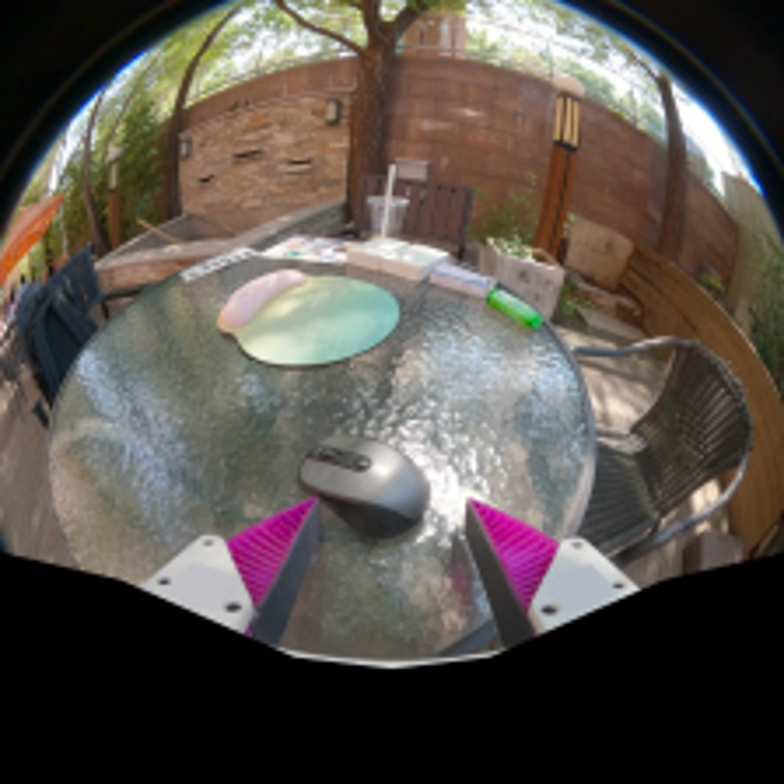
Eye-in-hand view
true width of the mouse located at <383, 495> ... 5.6 cm
the mouse located at <383, 495> depth (from camera) ... 19.2 cm
